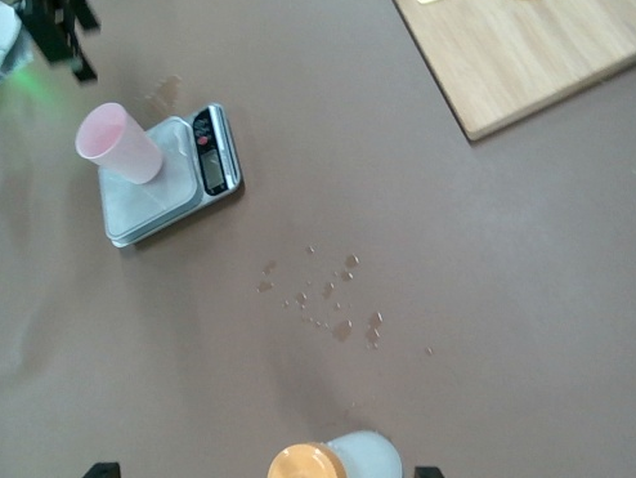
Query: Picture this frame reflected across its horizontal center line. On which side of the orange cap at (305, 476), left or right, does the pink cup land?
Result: left
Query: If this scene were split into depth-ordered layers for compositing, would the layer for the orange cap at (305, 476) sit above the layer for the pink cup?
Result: yes
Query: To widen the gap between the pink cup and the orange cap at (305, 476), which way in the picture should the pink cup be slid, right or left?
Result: left
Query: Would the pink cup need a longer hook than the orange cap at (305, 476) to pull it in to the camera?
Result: yes
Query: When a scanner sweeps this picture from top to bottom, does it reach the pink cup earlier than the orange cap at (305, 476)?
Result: yes
